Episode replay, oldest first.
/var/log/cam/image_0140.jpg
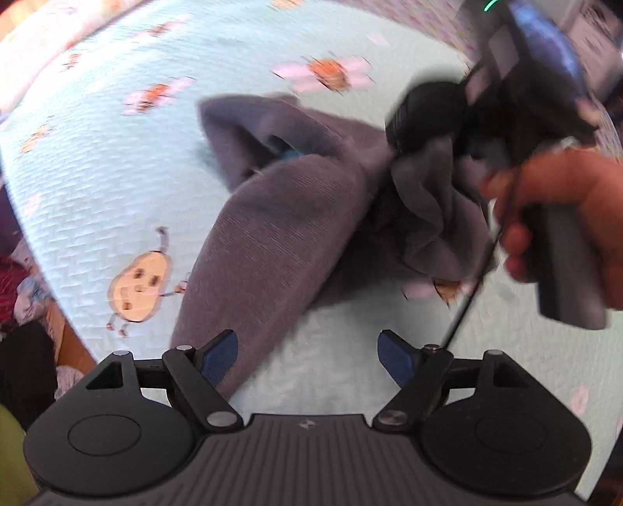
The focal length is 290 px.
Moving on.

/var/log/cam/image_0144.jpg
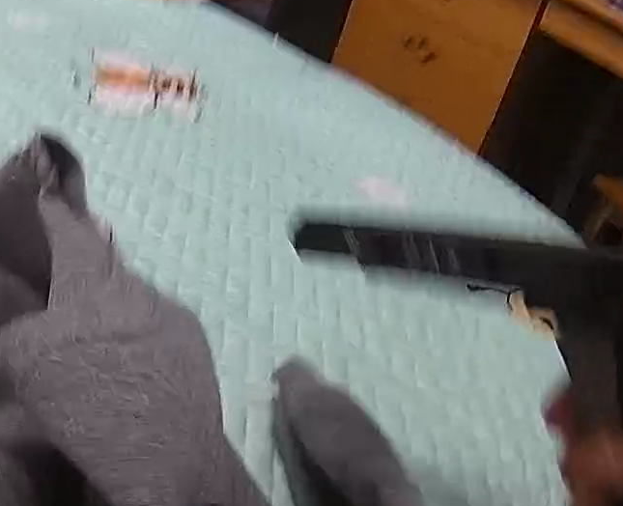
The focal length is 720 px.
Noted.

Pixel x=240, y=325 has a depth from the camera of 0.403m.
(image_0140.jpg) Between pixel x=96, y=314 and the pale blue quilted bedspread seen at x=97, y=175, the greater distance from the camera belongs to the pale blue quilted bedspread seen at x=97, y=175.
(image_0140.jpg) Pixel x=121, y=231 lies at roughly 0.330m from the camera.
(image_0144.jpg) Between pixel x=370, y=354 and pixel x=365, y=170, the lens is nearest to pixel x=370, y=354.
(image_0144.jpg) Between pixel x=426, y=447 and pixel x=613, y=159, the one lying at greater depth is pixel x=613, y=159.
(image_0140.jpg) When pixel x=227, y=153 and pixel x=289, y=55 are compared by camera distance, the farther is pixel x=289, y=55.
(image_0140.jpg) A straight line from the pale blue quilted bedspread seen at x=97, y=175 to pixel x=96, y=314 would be 0.235m long.
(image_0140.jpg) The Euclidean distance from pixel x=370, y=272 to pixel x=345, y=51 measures 0.502m.
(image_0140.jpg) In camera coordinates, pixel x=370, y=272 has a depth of 0.312m.
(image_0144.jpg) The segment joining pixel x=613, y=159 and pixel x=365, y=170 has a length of 0.914m.
